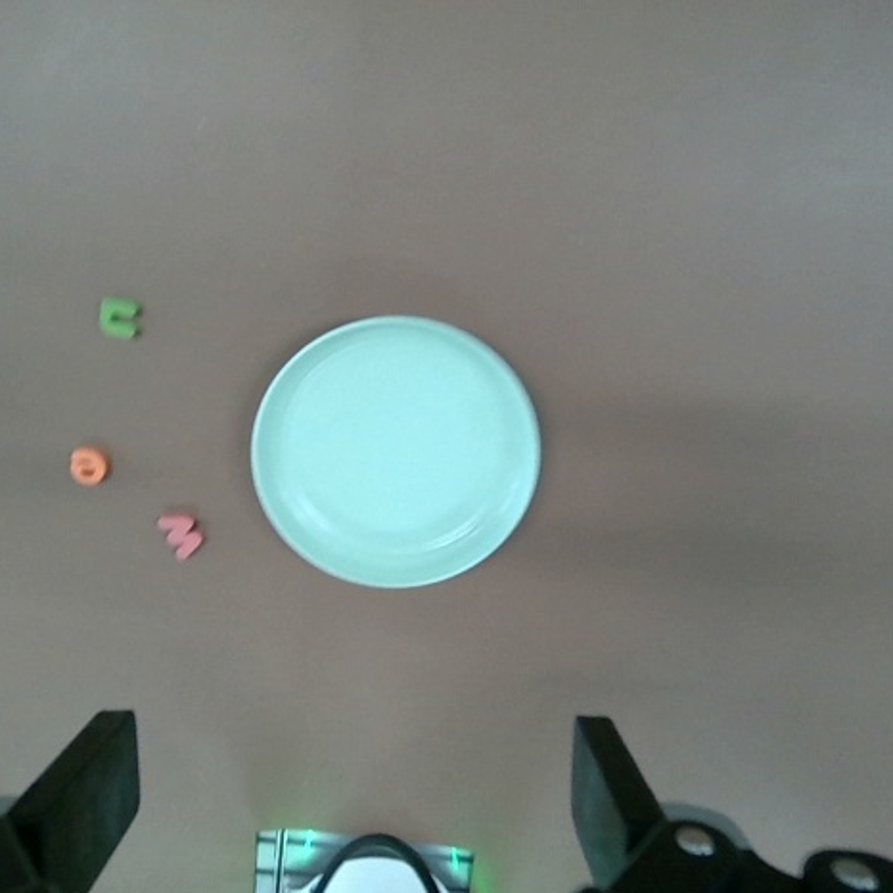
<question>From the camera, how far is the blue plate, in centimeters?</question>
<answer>The depth of the blue plate is 53.1 centimeters.</answer>
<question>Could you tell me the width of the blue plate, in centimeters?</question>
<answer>Measured across, the blue plate comes to 20.0 centimeters.</answer>
